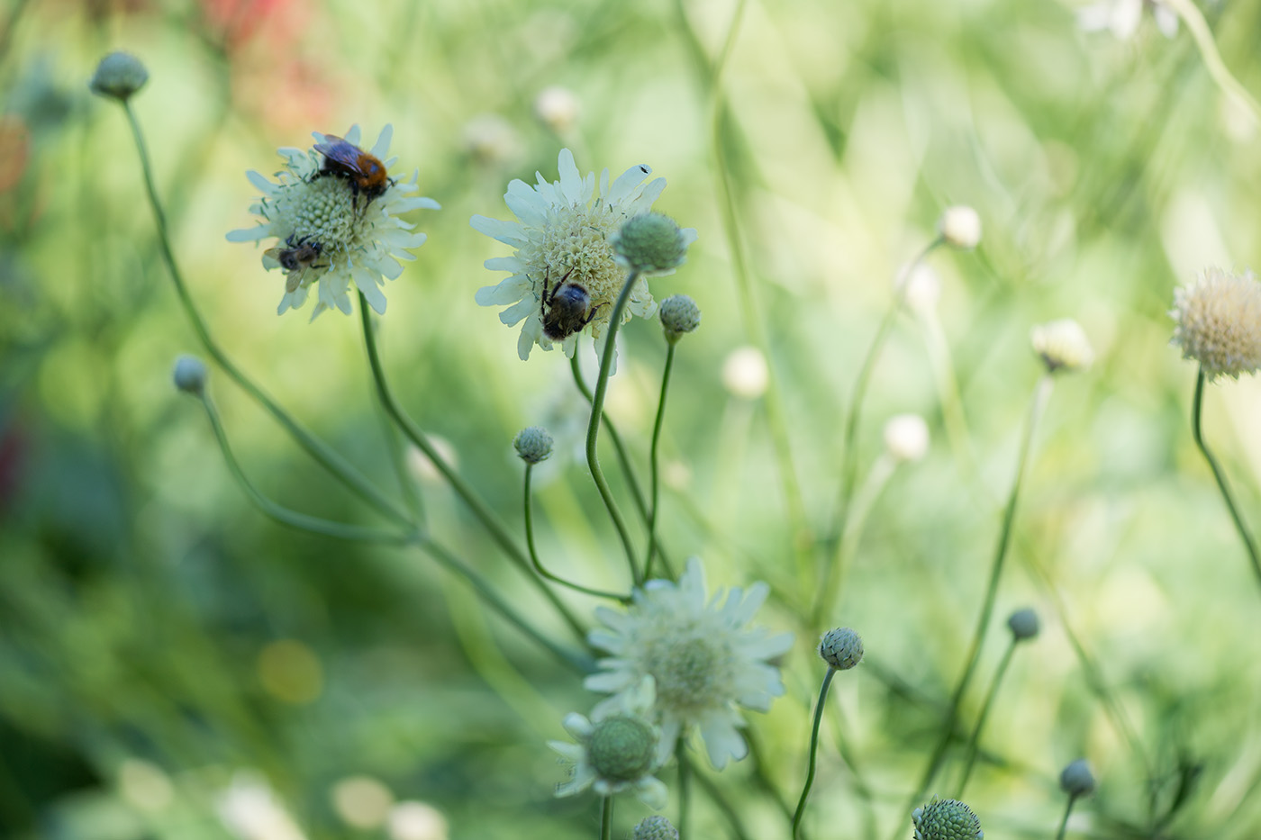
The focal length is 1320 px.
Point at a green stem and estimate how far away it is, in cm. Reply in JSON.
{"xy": [232, 371], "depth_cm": 32.1}
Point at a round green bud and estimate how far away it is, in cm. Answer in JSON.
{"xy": [649, 244], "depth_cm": 25.0}
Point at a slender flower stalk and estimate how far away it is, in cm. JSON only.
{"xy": [990, 594], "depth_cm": 31.6}
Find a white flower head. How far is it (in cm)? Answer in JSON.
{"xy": [567, 250], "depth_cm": 28.8}
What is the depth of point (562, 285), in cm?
28.1
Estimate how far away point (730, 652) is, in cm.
29.4
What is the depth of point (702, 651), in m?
0.291
